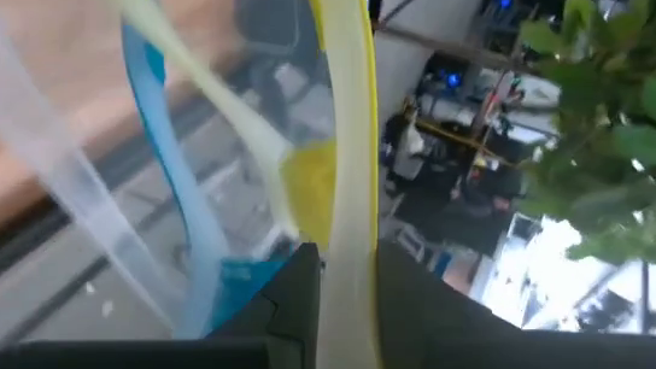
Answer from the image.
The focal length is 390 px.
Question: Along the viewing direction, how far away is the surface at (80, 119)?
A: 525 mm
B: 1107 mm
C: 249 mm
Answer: C

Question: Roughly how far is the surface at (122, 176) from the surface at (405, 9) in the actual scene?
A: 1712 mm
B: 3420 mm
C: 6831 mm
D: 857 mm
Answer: B

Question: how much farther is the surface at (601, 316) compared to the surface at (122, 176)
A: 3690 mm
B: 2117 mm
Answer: A

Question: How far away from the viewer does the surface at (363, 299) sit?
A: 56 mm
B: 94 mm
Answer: B

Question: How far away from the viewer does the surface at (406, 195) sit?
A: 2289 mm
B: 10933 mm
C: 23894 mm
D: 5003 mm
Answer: D

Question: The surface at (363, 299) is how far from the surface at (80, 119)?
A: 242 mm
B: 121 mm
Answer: A

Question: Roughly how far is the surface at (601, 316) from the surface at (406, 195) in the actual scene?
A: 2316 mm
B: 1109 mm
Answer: A

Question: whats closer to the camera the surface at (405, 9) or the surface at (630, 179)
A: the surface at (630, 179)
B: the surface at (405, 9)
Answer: A

